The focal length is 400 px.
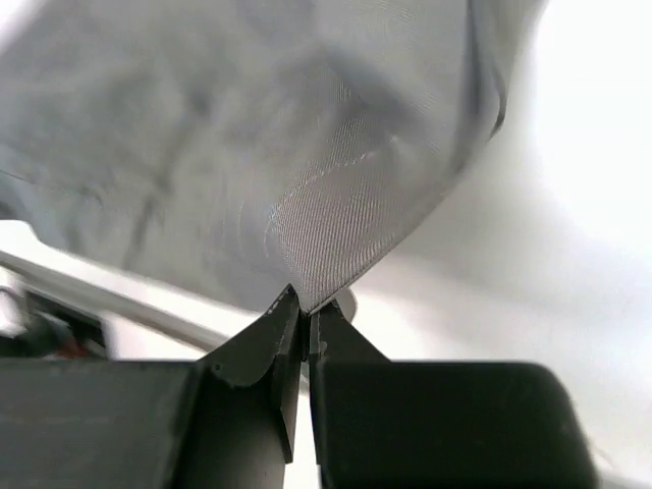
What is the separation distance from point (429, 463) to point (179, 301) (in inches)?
17.68

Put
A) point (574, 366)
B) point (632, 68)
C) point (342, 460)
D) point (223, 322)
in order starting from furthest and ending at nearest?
1. point (223, 322)
2. point (574, 366)
3. point (632, 68)
4. point (342, 460)

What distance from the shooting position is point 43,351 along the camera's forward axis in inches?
22.65

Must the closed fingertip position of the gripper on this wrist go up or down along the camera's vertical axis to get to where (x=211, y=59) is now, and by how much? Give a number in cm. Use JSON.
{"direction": "up", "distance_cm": 15.7}

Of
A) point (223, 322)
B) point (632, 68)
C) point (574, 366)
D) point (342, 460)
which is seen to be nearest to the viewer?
point (342, 460)

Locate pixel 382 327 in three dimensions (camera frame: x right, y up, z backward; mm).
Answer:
(49, -66, -345)

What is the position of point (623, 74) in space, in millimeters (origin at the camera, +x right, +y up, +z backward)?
(170, 100, -225)

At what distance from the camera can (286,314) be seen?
112 millimetres

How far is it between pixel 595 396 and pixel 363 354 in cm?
28.4

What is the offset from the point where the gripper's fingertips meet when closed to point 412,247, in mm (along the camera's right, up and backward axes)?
(73, 19, -161)

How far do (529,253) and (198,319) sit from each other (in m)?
0.336

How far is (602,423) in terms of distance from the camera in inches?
11.30

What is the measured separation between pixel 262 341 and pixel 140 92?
0.326 meters

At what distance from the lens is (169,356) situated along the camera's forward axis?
481 millimetres

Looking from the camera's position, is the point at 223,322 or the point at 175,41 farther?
the point at 223,322

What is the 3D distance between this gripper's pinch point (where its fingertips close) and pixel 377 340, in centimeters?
21.7

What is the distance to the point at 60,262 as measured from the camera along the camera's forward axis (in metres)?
0.523

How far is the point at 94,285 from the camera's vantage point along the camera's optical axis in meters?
0.506

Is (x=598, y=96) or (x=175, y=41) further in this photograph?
(x=175, y=41)

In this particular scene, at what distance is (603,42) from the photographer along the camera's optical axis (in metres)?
0.224

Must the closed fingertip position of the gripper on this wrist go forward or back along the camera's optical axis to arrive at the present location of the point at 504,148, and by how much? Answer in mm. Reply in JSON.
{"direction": "forward", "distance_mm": 113}

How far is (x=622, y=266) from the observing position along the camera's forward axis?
253 mm

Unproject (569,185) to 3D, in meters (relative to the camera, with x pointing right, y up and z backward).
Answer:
(0.156, 0.041, -0.253)

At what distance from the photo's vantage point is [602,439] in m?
0.291

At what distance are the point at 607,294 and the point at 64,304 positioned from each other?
2.054 feet

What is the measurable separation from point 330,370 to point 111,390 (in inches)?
0.78
